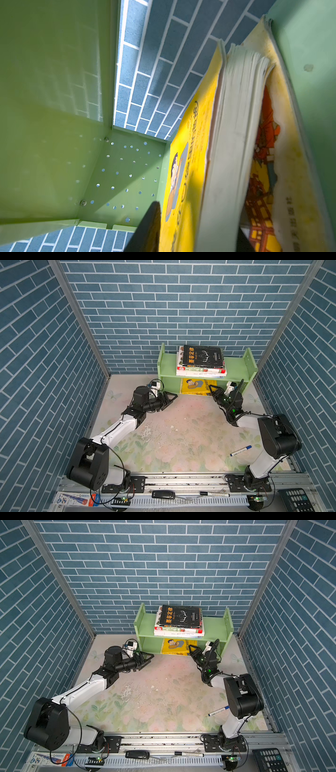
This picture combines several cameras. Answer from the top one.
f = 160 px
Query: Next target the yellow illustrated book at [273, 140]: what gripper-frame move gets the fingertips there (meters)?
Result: Go 0.060 m right, 0.027 m up and 0.025 m forward.
